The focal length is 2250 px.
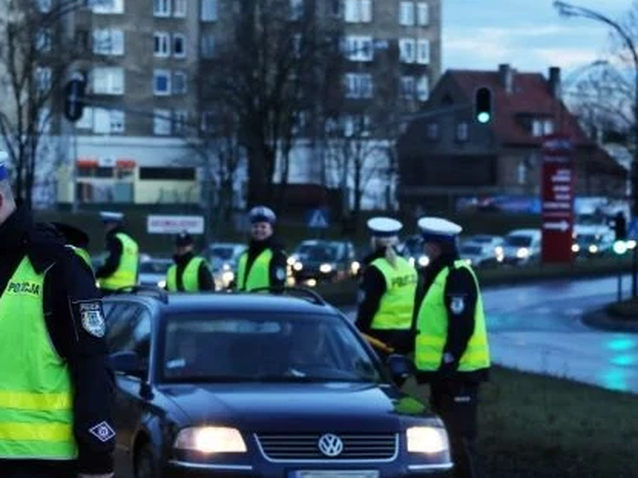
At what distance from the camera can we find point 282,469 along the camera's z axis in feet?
40.4

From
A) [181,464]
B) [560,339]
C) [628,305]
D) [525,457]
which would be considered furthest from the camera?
[628,305]

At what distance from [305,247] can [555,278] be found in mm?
9024

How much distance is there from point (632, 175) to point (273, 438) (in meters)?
54.1

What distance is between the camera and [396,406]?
42.6ft

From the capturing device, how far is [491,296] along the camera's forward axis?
63515 millimetres

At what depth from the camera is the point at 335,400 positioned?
1291 cm

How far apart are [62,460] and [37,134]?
168 ft

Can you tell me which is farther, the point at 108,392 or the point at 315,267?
the point at 315,267

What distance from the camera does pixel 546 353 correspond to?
37.0m

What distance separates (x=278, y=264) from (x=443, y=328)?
570 centimetres

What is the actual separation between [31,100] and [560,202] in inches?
918

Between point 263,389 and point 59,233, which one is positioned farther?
point 263,389

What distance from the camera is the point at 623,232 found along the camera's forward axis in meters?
60.0

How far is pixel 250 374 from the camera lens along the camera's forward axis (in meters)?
13.7

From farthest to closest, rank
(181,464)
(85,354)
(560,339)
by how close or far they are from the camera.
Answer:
(560,339) → (181,464) → (85,354)

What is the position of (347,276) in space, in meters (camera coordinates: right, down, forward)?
(0.88, 1.17, 69.87)

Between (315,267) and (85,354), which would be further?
(315,267)

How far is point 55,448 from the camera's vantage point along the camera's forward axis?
6.94 meters

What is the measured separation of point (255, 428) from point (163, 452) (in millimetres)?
625

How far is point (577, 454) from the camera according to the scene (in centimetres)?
1566

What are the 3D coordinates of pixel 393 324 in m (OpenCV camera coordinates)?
(0.58, 0.67, 17.67)

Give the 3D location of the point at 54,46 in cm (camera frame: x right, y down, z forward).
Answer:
(-848, -617, 7209)
